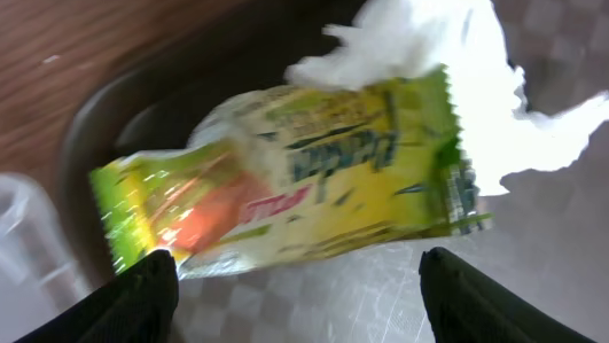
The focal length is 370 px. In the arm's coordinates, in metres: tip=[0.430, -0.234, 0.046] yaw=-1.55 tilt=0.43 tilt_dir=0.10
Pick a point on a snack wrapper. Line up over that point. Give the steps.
Snack wrapper: at (333, 176)
Spot straight below the gripper: (293, 259)
Offset right in the picture ≈ 0.010 m
Offset up in the picture ≈ 0.024 m
Picture right, in the arm's axes = (cos(yaw), sin(yaw)) = (cos(-1.55), sin(-1.55)) = (0.021, -1.000)
Picture up, in the arm's axes = (-sin(yaw), cos(yaw)) = (1.000, 0.021)
Move = offset right · picture right + offset up · picture up = 0.010 · (0.021, -1.000) + 0.024 · (1.000, 0.021) = (0.024, -0.009) m
Target = tip + move = (0.430, -0.234) + (0.024, -0.009) = (0.454, -0.243) m
Length of the move = √(0.024² + (-0.009)²) = 0.026 m
Lined up already (within 0.02 m)? 0.026 ≥ 0.02, so no
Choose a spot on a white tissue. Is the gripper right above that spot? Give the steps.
White tissue: at (427, 25)
Spot straight below the gripper: (293, 259)
Offset right in the picture ≈ 0.036 m
Offset up in the picture ≈ 0.064 m
Picture right, in the arm's axes = (cos(yaw), sin(yaw)) = (cos(-1.55), sin(-1.55)) = (0.021, -1.000)
Picture up, in the arm's axes = (-sin(yaw), cos(yaw)) = (1.000, 0.021)
Move = offset right · picture right + offset up · picture up = 0.036 · (0.021, -1.000) + 0.064 · (1.000, 0.021) = (0.065, -0.035) m
Target = tip + move = (0.430, -0.234) + (0.065, -0.035) = (0.495, -0.269) m
Length of the move = √(0.065² + (-0.035)²) = 0.074 m
Lined up (within 0.02 m)? 0.074 ≥ 0.02, so no
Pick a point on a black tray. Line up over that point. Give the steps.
Black tray: at (141, 114)
Spot straight below the gripper: (293, 259)
Offset right in the picture ≈ -0.059 m
Offset up in the picture ≈ 0.041 m
Picture right, in the arm's axes = (cos(yaw), sin(yaw)) = (cos(-1.55), sin(-1.55)) = (0.021, -1.000)
Picture up, in the arm's axes = (-sin(yaw), cos(yaw)) = (1.000, 0.021)
Move = offset right · picture right + offset up · picture up = -0.059 · (0.021, -1.000) + 0.041 · (1.000, 0.021) = (0.040, 0.060) m
Target = tip + move = (0.430, -0.234) + (0.040, 0.060) = (0.470, -0.174) m
Length of the move = √(0.040² + 0.060²) = 0.072 m
Lined up already (within 0.02 m)? 0.072 ≥ 0.02, so no
